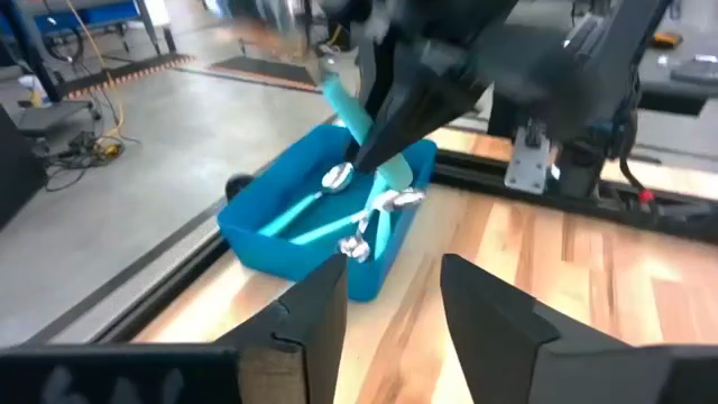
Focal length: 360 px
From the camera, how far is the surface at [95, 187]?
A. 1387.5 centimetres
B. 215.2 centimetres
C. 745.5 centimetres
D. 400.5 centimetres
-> B
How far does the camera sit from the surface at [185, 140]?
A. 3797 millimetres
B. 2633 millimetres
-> B
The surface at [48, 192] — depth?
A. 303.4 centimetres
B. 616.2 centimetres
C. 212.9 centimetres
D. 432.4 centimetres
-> C
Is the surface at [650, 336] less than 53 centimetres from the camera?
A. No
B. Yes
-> B
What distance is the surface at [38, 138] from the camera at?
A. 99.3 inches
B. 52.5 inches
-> A
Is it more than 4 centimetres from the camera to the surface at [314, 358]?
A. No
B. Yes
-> B
